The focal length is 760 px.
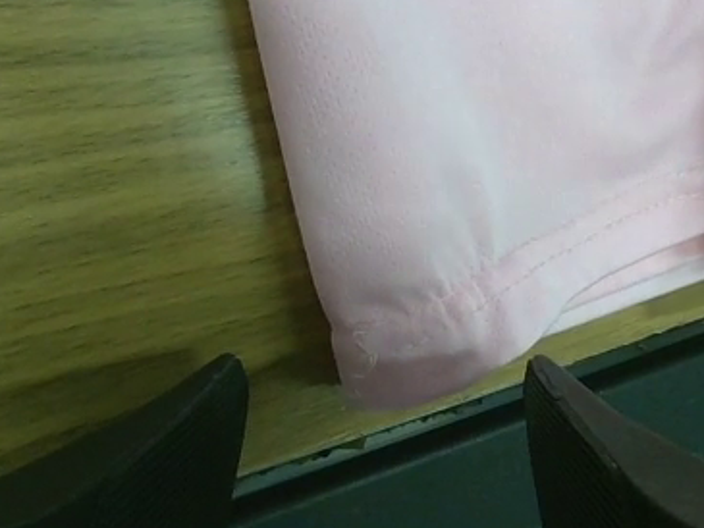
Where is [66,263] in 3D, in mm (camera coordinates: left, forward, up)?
(51, 139, 0)

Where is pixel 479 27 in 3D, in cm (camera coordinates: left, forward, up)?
(-2.7, 15.9, 5.0)

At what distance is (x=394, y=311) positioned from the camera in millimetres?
161

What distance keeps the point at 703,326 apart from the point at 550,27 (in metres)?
0.12

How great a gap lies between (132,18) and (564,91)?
0.10m

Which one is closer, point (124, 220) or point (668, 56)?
point (124, 220)

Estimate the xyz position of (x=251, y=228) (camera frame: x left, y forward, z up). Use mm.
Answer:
(20, 153, 7)

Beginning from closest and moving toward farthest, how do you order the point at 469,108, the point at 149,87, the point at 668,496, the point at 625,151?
the point at 668,496 → the point at 149,87 → the point at 469,108 → the point at 625,151

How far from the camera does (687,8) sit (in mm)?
186

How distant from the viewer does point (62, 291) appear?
0.14 metres

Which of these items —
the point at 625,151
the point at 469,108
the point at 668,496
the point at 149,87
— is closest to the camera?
the point at 668,496

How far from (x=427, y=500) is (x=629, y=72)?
121 mm

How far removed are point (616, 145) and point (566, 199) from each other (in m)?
0.02

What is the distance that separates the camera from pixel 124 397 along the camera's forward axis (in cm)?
15.1

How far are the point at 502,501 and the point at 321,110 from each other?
12.7 centimetres

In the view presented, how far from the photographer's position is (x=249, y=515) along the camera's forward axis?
0.17m

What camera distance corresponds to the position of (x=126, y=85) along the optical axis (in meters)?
0.14

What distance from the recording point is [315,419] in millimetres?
174

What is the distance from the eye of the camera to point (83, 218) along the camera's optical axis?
0.454ft

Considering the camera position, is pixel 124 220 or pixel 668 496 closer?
pixel 668 496

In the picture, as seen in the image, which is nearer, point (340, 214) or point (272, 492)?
point (340, 214)

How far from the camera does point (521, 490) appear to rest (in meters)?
0.21

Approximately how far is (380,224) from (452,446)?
0.07 meters
